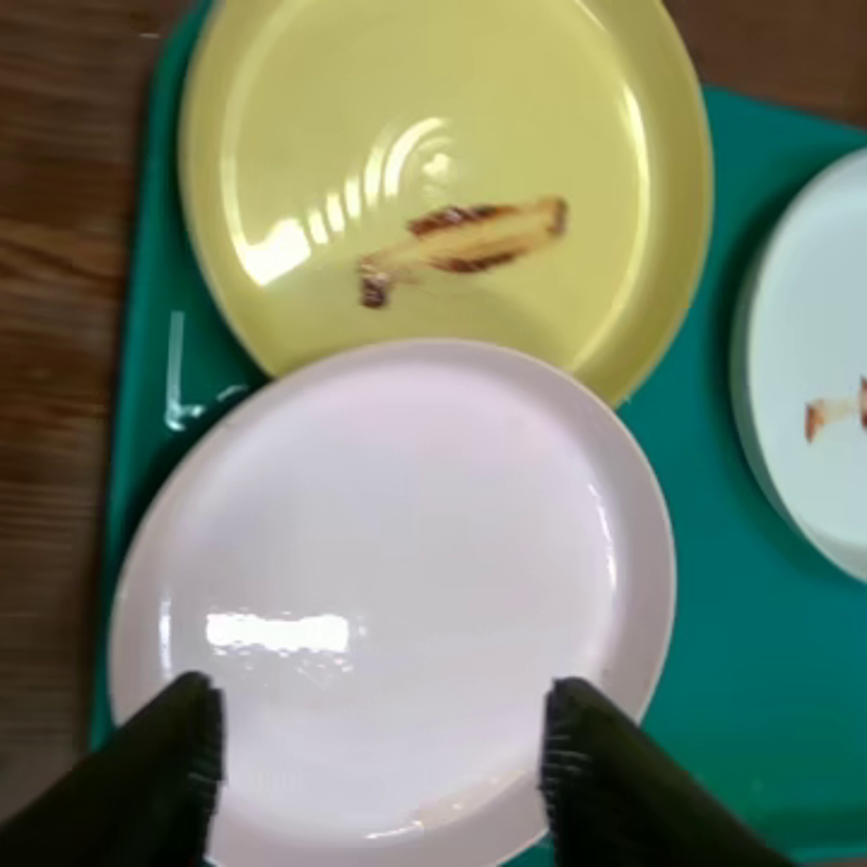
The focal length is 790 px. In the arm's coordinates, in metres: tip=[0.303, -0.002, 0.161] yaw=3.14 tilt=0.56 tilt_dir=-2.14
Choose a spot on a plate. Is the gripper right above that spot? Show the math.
Plate: at (398, 562)
Going straight down, the gripper lands at: (219, 550)
Gap right in the picture ≈ 0.059 m
Gap up in the picture ≈ -0.007 m
Picture right, in the arm's axes = (cos(yaw), sin(yaw)) = (cos(3.14), sin(3.14)) = (-1.000, 0.002)
Picture up, in the arm's axes = (-sin(yaw), cos(yaw)) = (-0.002, -1.000)
Move = gap right * picture right + gap up * picture up = 0.059 * (-1.000, 0.002) + (-0.007) * (-0.002, -1.000) = (-0.059, 0.007) m
Goal = tip + move = (0.303, -0.002) + (-0.059, 0.007) = (0.244, 0.005) m
Distance to move = sqrt((-0.059)^2 + 0.007^2) = 0.059 m
Lined up (within 0.02 m)? 0.059 >= 0.02, so no
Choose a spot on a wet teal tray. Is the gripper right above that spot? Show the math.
Wet teal tray: at (844, 711)
Going straight down, the gripper lands at: (219, 550)
Gap right in the picture ≈ 0.272 m
Gap up in the picture ≈ -0.084 m
Picture right, in the arm's axes = (cos(yaw), sin(yaw)) = (cos(3.14), sin(3.14)) = (-1.000, 0.002)
Picture up, in the arm's axes = (-sin(yaw), cos(yaw)) = (-0.002, -1.000)
Move = gap right * picture right + gap up * picture up = 0.272 * (-1.000, 0.002) + (-0.084) * (-0.002, -1.000) = (-0.272, 0.085) m
Goal = tip + move = (0.303, -0.002) + (-0.272, 0.085) = (0.031, 0.083) m
Distance to move = sqrt((-0.272)^2 + 0.085^2) = 0.285 m
Lined up (within 0.02 m)? 0.285 >= 0.02, so no
